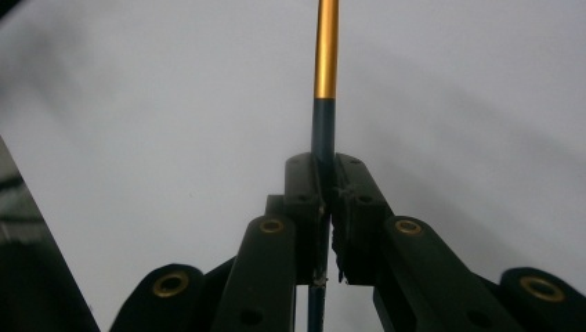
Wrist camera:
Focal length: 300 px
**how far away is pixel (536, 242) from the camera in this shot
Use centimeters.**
About 15.4 centimeters

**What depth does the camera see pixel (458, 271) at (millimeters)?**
About 55 millimeters

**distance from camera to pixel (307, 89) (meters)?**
About 0.223 meters

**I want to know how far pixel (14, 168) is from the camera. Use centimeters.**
About 30.1 centimeters

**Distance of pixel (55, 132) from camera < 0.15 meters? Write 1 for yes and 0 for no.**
0

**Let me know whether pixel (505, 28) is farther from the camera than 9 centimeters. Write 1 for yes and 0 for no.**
1

